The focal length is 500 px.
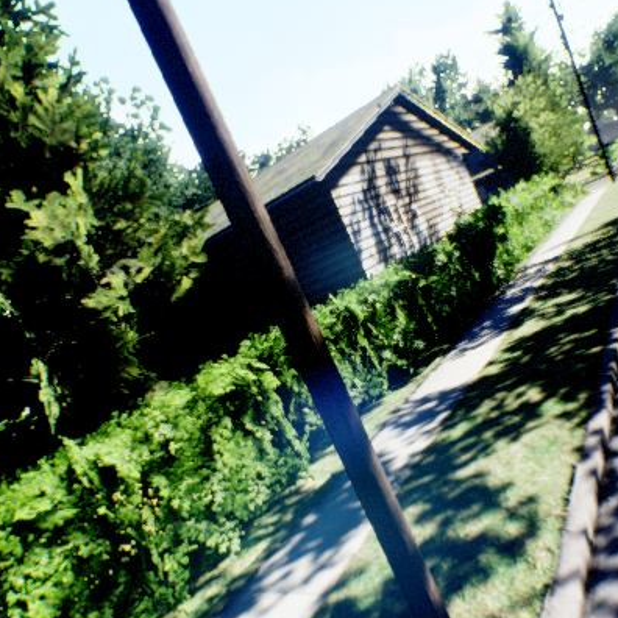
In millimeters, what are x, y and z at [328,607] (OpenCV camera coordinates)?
(176, 2532, 4116)

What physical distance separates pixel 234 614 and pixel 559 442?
3.62m

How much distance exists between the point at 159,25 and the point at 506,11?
86572mm

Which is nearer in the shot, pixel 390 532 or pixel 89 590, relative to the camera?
pixel 390 532

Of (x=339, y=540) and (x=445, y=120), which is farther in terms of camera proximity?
(x=445, y=120)

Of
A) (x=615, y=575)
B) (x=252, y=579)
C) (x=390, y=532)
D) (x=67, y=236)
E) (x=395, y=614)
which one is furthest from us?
(x=67, y=236)

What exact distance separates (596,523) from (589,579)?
2.00 ft

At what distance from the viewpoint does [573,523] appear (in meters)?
3.72

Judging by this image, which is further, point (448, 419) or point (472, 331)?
point (472, 331)

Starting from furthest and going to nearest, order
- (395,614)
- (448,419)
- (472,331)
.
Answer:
1. (472,331)
2. (448,419)
3. (395,614)

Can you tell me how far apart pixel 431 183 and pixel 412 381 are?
950cm

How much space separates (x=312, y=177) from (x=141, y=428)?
681 centimetres

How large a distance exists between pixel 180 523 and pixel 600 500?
13.9 ft

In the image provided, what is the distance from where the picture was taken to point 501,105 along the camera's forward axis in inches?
907

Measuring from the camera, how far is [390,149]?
49.7 ft

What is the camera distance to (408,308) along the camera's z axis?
11.3m

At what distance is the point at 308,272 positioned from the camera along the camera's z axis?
43.0 feet

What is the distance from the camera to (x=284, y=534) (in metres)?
5.70

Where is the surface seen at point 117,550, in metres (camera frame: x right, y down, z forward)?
(-1.86, 2.38, 4.97)

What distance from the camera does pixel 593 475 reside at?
416cm

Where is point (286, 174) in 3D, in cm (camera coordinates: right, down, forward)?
(-56, -366, 1390)

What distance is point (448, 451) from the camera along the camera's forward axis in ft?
19.1

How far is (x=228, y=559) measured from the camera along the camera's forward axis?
5.97 meters
